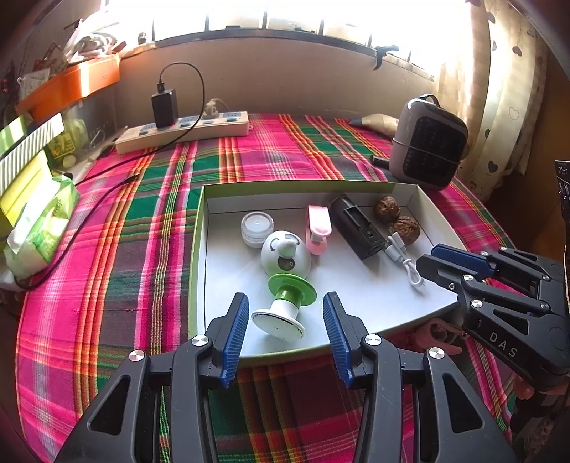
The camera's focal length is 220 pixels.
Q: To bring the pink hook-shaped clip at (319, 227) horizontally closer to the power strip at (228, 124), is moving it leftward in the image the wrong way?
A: no
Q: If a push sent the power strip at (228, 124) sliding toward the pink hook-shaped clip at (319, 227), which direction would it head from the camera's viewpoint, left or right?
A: right
